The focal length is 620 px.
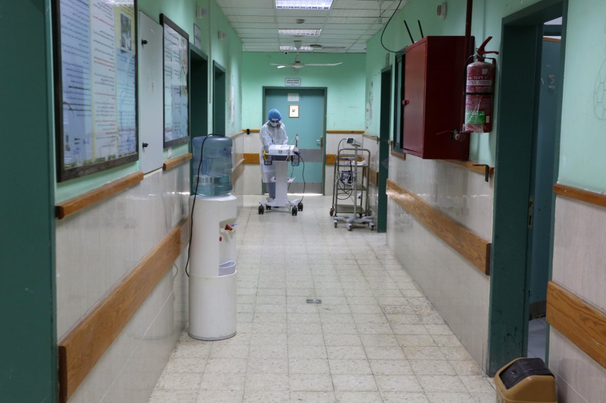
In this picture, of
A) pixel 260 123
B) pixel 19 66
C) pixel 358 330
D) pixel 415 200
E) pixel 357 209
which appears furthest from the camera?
pixel 260 123

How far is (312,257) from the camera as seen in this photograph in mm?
7289

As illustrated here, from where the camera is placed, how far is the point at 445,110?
167 inches

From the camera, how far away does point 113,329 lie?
269 cm

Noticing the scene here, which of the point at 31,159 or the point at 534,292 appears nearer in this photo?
the point at 31,159

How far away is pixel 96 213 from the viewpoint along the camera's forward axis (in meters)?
2.49

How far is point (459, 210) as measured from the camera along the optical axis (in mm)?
4539

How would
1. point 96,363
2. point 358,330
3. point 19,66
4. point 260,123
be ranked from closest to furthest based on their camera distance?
point 19,66
point 96,363
point 358,330
point 260,123

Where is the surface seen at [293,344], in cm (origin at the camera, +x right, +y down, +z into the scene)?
(-7, 103, 448)

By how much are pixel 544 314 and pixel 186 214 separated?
319 cm

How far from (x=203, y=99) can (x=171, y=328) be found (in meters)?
2.69

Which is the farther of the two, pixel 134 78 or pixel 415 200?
pixel 415 200

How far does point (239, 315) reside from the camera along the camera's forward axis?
5129mm

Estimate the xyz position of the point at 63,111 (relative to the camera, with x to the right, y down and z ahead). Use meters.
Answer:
(-0.80, -0.30, 2.08)

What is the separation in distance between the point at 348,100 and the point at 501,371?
10521 millimetres

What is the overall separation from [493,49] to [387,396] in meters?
2.24

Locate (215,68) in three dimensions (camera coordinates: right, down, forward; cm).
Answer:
(-101, -155, 724)

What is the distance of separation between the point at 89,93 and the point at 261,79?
10.6 metres

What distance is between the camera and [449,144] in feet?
14.1

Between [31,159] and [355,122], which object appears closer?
[31,159]

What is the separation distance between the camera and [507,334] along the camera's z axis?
3.91 meters

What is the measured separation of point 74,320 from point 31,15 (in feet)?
3.46

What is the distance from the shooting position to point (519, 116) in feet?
12.3
